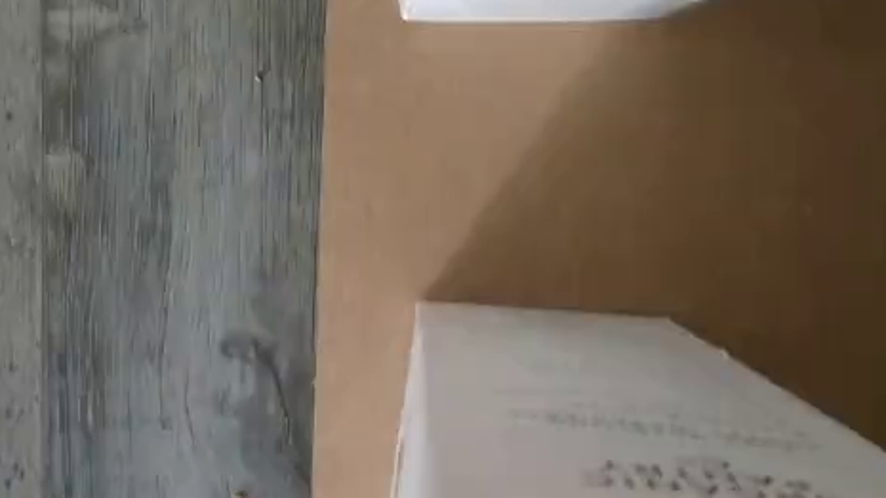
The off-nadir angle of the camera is 7°.
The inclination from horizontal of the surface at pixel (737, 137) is 4°.
